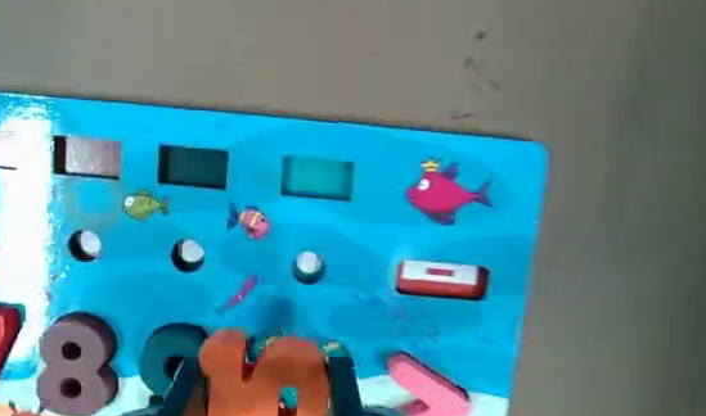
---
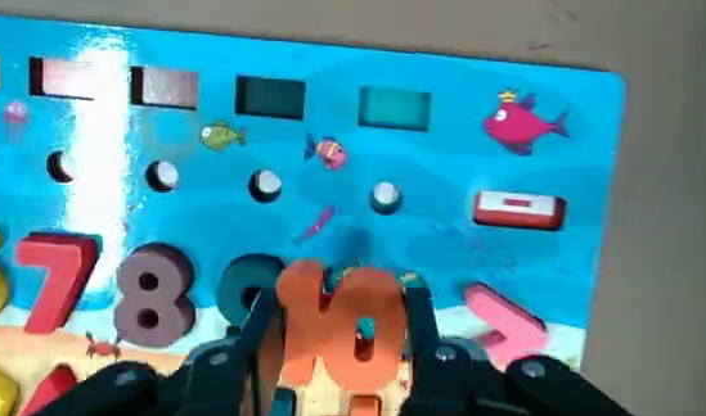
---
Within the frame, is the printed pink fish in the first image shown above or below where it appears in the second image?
below
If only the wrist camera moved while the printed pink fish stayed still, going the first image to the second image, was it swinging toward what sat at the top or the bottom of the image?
the bottom
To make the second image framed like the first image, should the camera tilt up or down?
up
